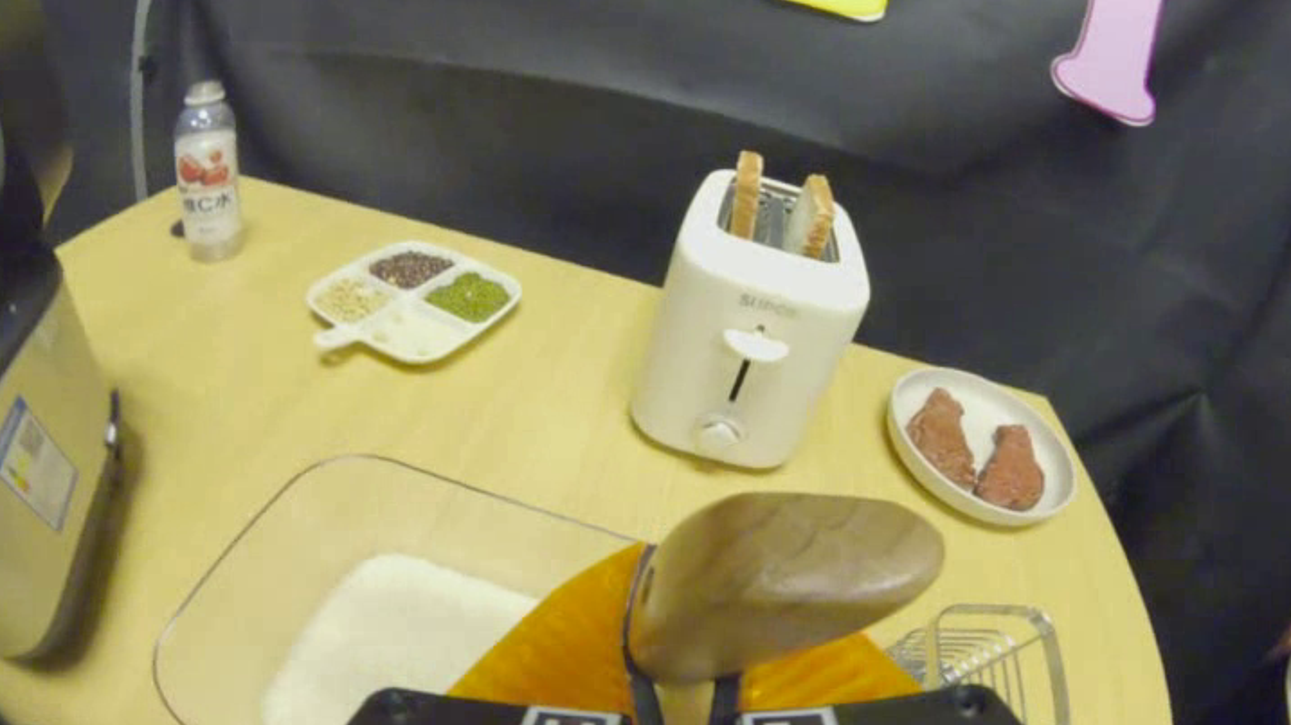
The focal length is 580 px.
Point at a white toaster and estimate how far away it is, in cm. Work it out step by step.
Pixel: (758, 308)
Endpoints: (661, 297), (843, 348)
Size in the image = √((843 − 661)² + (348 − 297)²) = 189 px
Physical size ≈ 11.3 cm
Depth = focal length × physical size / size in the image = 580 × 11.3 / 189 = 34.7 cm
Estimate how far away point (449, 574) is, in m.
0.249
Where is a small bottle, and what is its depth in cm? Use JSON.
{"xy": [206, 146], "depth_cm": 35.3}
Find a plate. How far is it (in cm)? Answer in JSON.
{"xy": [991, 407], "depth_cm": 50.9}
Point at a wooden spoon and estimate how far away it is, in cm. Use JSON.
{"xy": [782, 569], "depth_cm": 7.3}
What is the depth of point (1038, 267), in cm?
64.2
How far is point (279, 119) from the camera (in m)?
0.592
